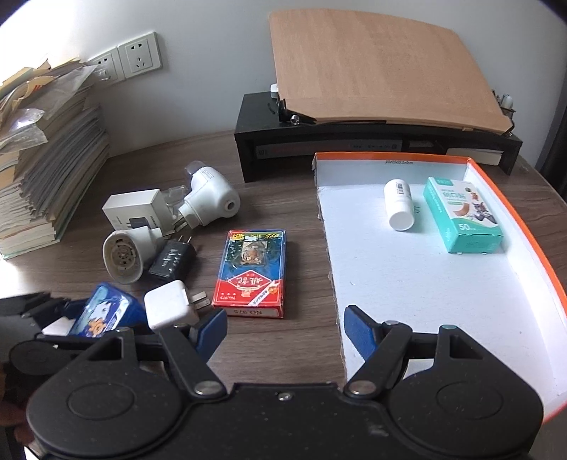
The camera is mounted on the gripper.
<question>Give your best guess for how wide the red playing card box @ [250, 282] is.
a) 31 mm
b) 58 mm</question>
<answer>b) 58 mm</answer>
